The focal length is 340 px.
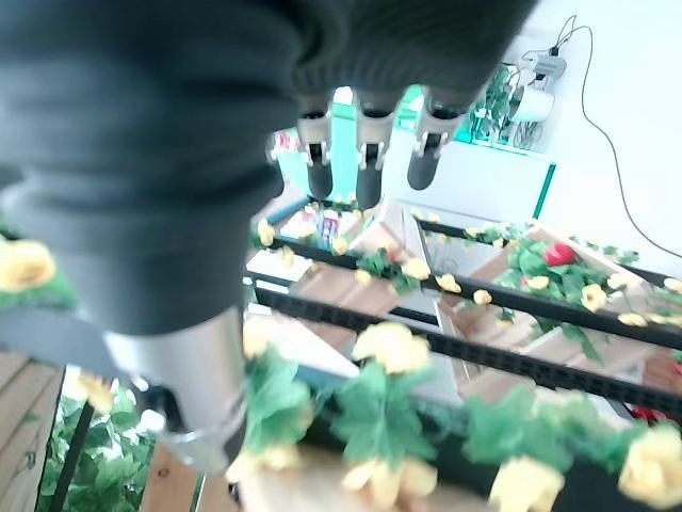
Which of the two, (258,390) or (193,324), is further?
(258,390)

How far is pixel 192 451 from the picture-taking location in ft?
0.260

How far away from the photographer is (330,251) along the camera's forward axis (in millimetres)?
636

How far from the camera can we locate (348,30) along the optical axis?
0.214 feet

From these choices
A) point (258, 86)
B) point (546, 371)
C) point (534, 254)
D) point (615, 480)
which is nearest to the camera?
point (258, 86)

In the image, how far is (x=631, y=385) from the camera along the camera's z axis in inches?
20.47

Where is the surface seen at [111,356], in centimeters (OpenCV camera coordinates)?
(-10.9, 4.3, 17.2)

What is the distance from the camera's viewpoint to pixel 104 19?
0.127 feet

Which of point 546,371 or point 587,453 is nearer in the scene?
point 587,453

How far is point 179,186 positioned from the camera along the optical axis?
5.0 centimetres

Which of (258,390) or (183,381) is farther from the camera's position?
(258,390)

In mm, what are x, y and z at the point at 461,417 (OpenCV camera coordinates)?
(70, 75, 173)

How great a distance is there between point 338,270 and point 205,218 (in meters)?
0.592

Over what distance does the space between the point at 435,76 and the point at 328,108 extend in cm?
6.9

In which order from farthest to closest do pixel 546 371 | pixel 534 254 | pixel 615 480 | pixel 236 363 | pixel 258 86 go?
pixel 534 254 > pixel 546 371 > pixel 615 480 > pixel 236 363 > pixel 258 86

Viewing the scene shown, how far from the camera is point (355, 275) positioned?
63.7cm

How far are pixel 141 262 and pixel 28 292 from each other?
0.241 metres

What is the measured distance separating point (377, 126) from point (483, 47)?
0.086 m

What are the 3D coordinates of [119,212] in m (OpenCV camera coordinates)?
(-0.030, -0.009, 0.050)

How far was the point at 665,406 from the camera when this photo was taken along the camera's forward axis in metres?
0.508

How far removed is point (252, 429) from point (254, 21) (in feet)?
0.525

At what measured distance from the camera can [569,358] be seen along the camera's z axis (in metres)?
0.679

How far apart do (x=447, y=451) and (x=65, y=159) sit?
183 mm
